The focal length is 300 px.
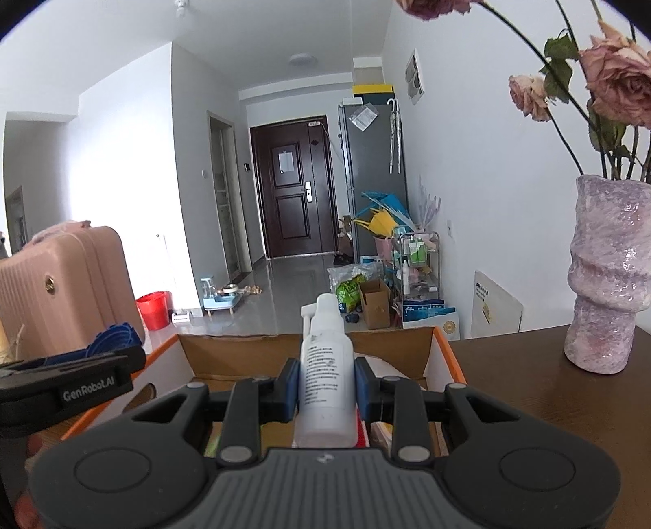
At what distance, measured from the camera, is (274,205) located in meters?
4.384

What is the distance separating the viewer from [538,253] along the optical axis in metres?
0.710

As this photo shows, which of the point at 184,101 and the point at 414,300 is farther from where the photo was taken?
the point at 184,101

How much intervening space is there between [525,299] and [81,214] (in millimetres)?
3677

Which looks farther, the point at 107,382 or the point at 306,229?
the point at 306,229

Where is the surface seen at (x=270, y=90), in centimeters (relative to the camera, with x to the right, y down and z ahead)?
(-79.5, -287.5, 351.8)

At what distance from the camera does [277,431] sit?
279 millimetres

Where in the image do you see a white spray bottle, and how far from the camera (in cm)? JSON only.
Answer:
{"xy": [326, 366], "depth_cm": 12.1}

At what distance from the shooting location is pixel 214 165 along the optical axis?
308.2cm

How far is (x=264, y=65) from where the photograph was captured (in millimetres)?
2837

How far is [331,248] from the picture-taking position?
4.543m

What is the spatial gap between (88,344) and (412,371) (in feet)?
1.363

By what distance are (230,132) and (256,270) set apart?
193.0 centimetres

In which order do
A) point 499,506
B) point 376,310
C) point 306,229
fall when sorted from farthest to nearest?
1. point 306,229
2. point 376,310
3. point 499,506

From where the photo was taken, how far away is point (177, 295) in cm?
259.4

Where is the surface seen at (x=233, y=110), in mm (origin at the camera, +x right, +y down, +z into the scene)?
(-1273, -2498, 3447)

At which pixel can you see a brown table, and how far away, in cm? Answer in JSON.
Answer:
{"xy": [529, 366], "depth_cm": 31.1}

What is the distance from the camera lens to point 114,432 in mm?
53

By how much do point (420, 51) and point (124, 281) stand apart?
1950mm
